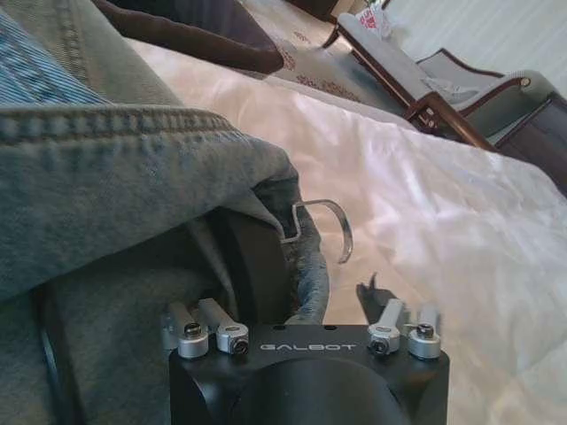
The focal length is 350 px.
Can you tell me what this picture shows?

A robot gripper is held close to a denim garment with a metal hook sticking out of it, lying on a shiny white cover.

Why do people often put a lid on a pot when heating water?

A lid keeps the heat in, so the water boils sooner.

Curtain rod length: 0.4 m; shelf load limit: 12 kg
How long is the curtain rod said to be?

0.4 m

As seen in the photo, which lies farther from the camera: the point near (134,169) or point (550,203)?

Point (550,203).

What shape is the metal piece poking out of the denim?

It's curved like a hook.

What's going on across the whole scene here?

A black gripper with silver-coloured finger joints points towards blue denim spread on a pale, shiny cover. A curved metal hook pokes out from the denim. In the background there's an upholstered seat with a wooden frame and a patterned floor covering.

